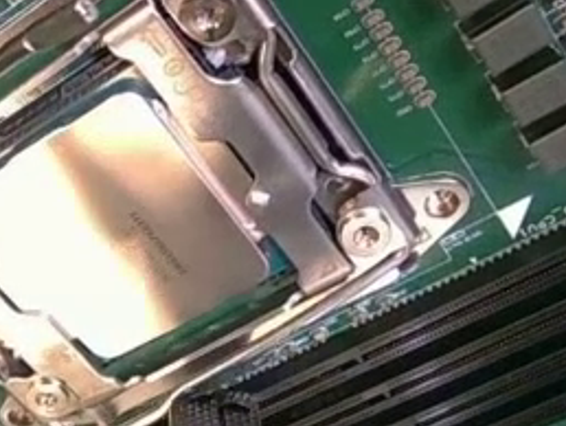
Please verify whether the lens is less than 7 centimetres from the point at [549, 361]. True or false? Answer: False
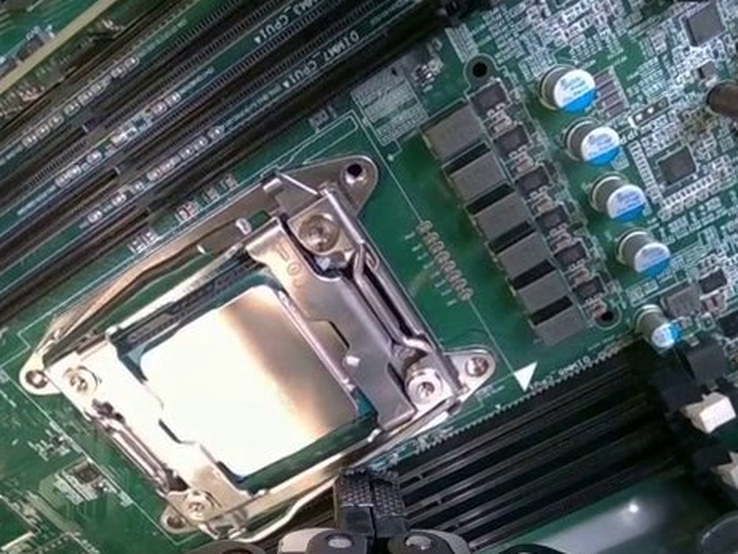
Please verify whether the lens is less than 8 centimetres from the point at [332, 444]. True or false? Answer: False
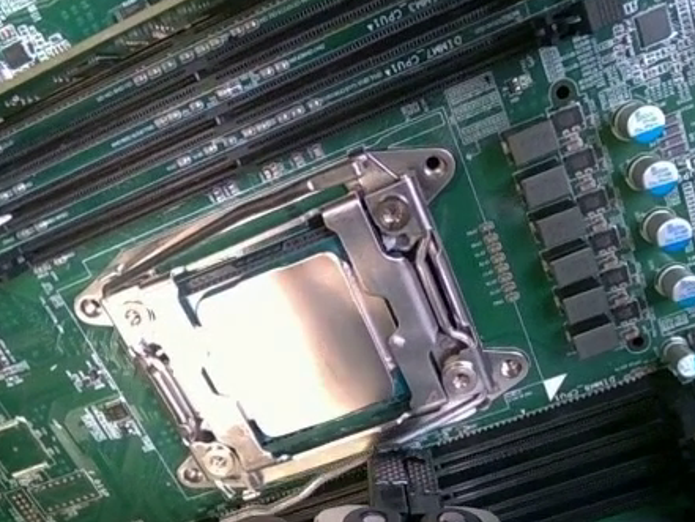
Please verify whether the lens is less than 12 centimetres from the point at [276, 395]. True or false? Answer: False
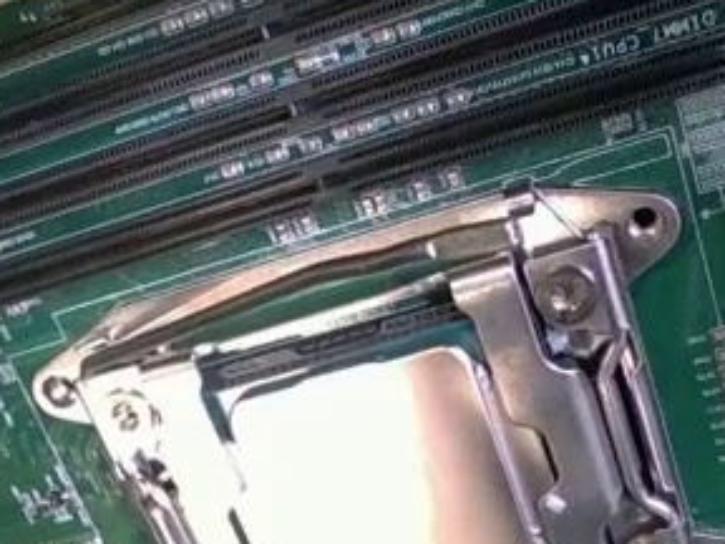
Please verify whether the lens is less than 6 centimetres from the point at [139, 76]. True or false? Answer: False
